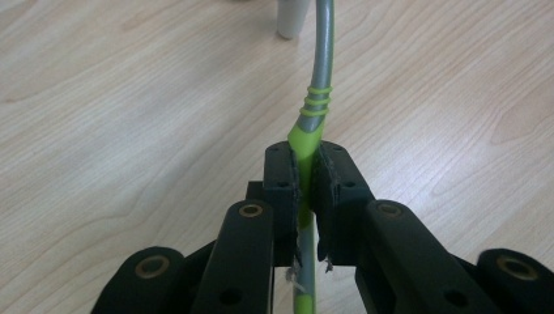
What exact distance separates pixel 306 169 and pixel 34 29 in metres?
0.219

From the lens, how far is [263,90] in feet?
0.648

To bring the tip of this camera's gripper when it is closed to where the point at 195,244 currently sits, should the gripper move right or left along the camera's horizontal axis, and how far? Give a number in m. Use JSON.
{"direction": "left", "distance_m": 0.063}

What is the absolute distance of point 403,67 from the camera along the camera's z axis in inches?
8.07

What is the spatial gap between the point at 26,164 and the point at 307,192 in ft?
0.630

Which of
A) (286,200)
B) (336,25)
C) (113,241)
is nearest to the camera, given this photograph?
(286,200)

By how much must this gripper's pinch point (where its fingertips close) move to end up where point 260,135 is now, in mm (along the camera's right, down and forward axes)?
(-21, -22, 81)

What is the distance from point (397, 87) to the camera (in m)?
0.203

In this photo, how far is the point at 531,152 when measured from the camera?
0.203 metres

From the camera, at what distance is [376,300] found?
0.067 meters

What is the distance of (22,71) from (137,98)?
0.079 meters

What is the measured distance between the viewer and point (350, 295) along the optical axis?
0.608ft

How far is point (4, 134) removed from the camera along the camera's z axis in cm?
18.5

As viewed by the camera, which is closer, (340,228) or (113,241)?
(340,228)

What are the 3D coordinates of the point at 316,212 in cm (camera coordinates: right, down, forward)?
(1.3, 1.9, 9.6)

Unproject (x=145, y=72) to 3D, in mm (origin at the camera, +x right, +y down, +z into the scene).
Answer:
(-90, -58, 195)

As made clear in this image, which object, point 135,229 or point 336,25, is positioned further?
point 336,25

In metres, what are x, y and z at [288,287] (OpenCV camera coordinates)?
(0.007, 0.084, 0.184)

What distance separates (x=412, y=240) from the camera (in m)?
0.062

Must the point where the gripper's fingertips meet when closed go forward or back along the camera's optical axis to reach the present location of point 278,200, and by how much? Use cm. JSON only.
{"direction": "back", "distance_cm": 3.4}

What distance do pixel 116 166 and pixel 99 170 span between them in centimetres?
1.1

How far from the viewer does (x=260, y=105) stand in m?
0.196

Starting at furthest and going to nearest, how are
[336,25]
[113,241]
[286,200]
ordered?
1. [336,25]
2. [113,241]
3. [286,200]

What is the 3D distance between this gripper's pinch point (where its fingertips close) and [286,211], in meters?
0.034

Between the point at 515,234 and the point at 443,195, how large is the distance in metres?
0.056

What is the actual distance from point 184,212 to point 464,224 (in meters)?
0.190
